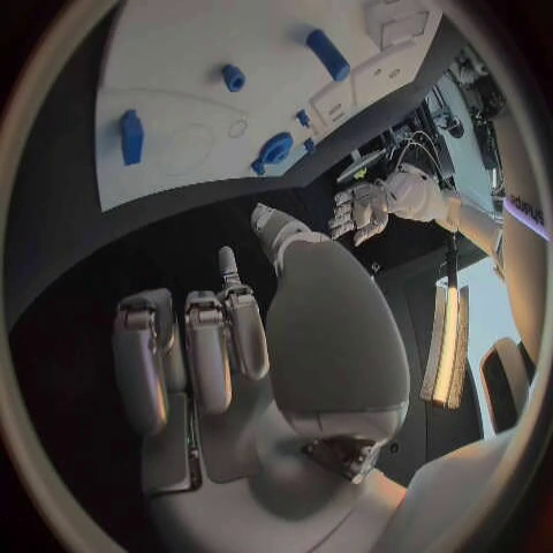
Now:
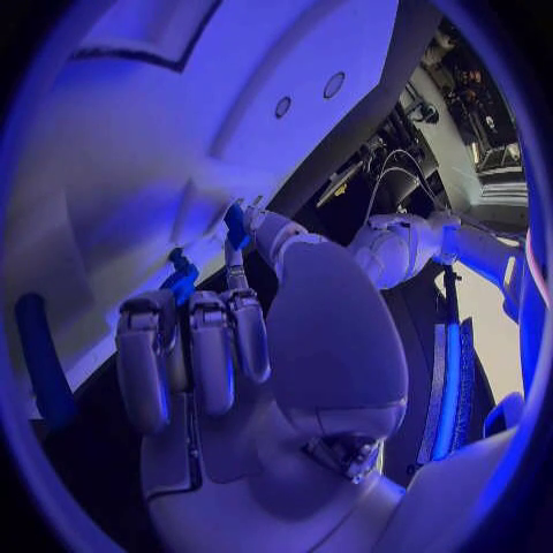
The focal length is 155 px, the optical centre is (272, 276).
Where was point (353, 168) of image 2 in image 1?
[375, 154]
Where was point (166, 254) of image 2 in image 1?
[302, 107]
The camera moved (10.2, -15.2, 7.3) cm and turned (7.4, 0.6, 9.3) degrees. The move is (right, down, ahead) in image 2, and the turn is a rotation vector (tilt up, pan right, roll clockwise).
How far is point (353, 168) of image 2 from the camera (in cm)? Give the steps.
In image 1: (375, 154)
Lens distortion: too large to triangulate
Depth by eye: about 119.7 cm
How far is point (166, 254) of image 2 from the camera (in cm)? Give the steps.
In image 1: (302, 107)
Lens distortion: too large to triangulate
Depth by eye: about 11.5 cm
